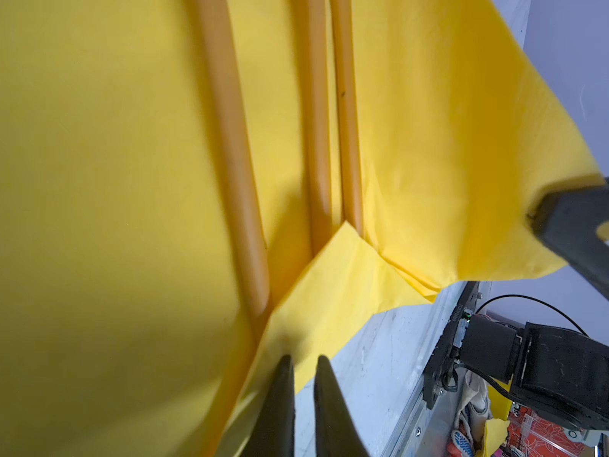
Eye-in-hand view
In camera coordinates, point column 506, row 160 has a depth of 91 mm.
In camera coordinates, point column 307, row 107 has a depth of 77 mm.
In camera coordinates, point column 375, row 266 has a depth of 125 mm.
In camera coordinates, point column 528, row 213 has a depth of 94 mm.
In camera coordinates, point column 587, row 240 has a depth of 84 mm.
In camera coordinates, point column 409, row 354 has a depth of 229 mm.
